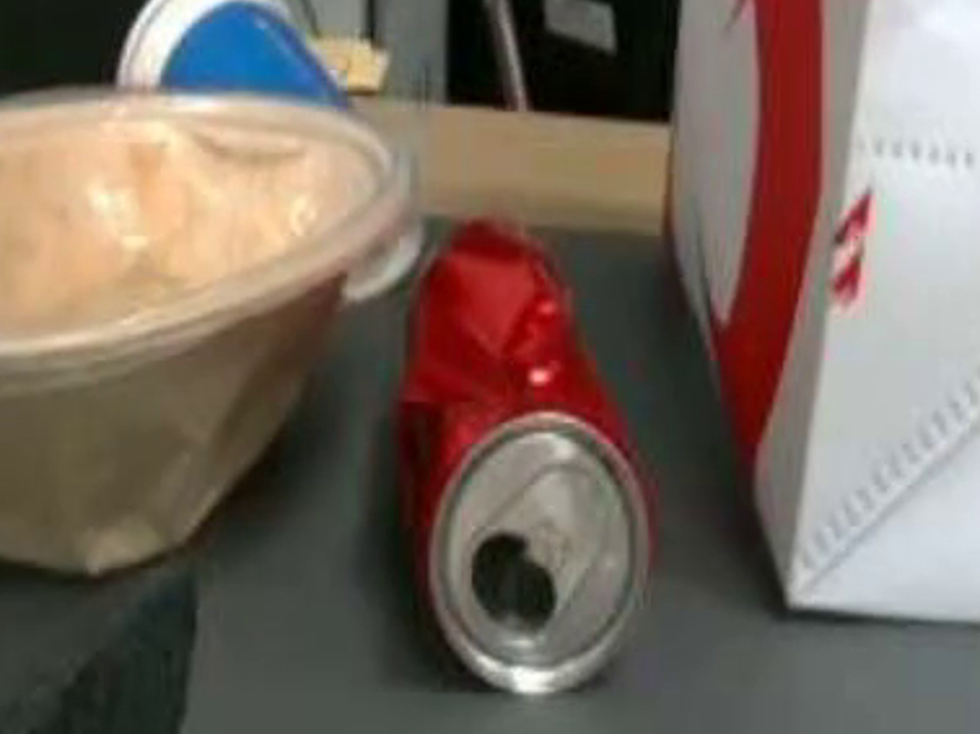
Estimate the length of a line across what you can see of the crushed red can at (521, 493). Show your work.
Real size ≈ 13.4 cm
Edge pixels: (454, 236), (571, 685)
Apparent size = √((571 - 454)² + (685 - 236)²) = 464 px
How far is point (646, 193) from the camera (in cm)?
69.8
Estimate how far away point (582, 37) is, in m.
2.806
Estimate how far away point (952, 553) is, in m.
0.349
